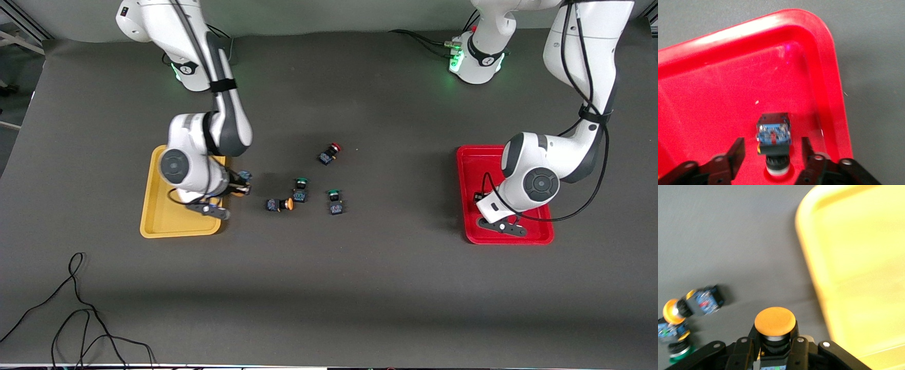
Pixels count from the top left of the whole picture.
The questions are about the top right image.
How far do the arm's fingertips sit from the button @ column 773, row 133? 25 mm
